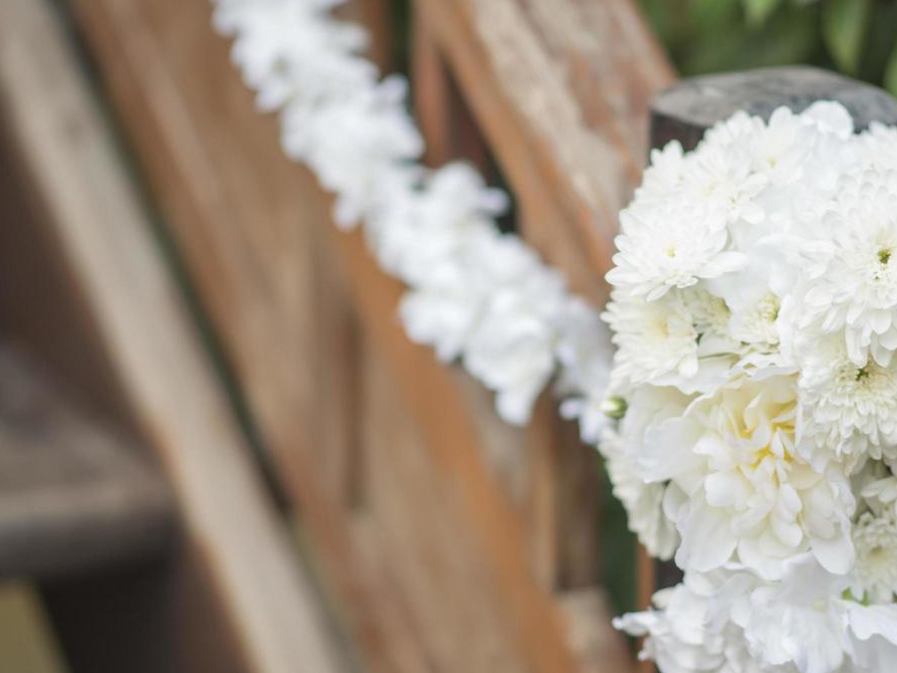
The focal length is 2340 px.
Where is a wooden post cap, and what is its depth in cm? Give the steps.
Pixel: (763, 98)
Edge pixels: (651, 107), (890, 95)
Span in pixels = √((890 − 651)² + (107 − 95)²) = 239 px
Real span ≈ 10.2 cm
Depth = focal length × real span ÷ span in pixels = 2340 × 10.2 ÷ 239 = 99.9 cm
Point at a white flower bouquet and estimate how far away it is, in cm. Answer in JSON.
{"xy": [849, 428], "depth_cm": 86.6}
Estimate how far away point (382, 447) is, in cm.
137.7
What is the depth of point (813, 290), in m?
0.870
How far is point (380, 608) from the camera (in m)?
1.397
